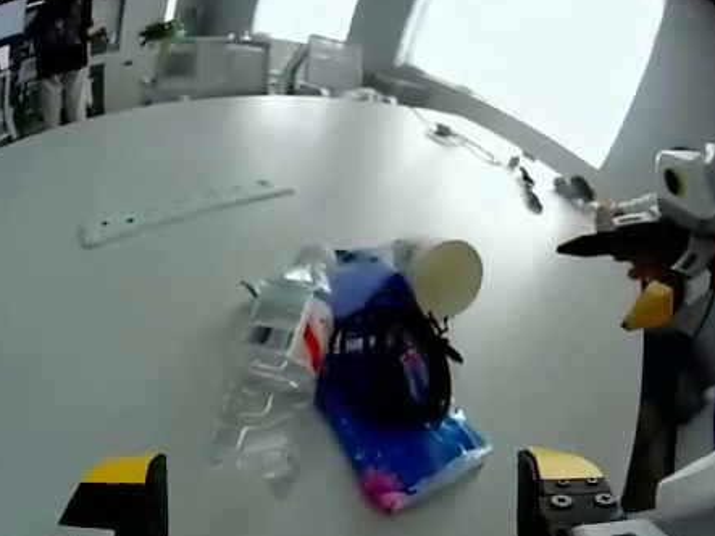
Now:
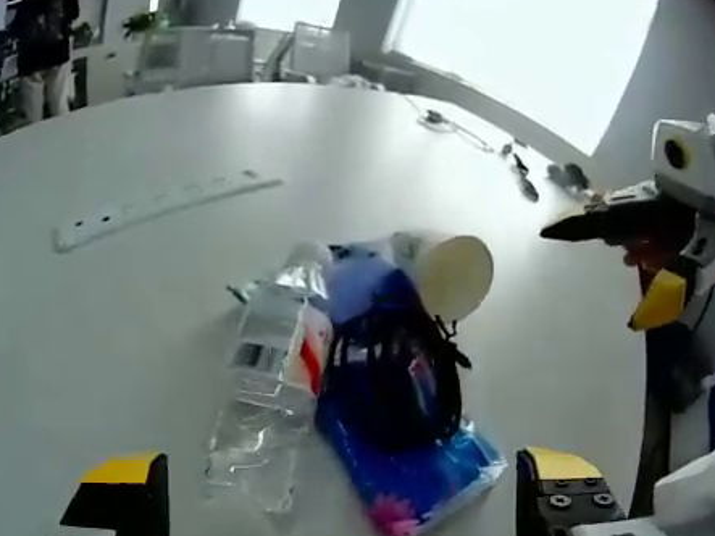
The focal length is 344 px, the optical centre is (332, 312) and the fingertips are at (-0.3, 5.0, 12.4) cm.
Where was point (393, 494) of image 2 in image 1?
[382, 468]
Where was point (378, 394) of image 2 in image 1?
[372, 380]
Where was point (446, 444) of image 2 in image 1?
[434, 427]
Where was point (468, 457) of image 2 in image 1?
[454, 439]
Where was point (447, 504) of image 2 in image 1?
[433, 480]
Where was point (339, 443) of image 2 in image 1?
[336, 421]
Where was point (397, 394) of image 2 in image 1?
[391, 382]
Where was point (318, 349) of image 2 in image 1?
[320, 335]
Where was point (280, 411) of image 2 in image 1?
[285, 383]
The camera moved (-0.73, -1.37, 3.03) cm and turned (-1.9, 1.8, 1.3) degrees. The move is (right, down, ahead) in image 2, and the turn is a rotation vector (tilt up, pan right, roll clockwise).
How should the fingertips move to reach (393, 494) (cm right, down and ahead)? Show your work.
In image 1: (382, 468)
Lens distortion: too large to triangulate
Depth by eye ~ 18.1 cm
Right of the camera ~ 3.6 cm
Down from the camera ~ 10.8 cm
From the fingertips = (right, down, depth) - fingertips = (3.6, 10.8, 18.1) - (-0.3, 5.0, 12.4) = (3.9, 5.8, 5.7) cm
Is that point where the fingertips would close? no
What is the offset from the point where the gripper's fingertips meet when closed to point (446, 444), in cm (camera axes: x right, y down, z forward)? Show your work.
In image 1: (434, 427)
Lens distortion: too large to triangulate
Depth by eye ~ 21.3 cm
Right of the camera ~ 7.7 cm
Down from the camera ~ 9.0 cm
From the fingertips = (right, down, depth) - fingertips = (7.7, 9.0, 21.3) - (-0.3, 5.0, 12.4) = (8.0, 4.0, 8.9) cm
Is that point where the fingertips would close? no
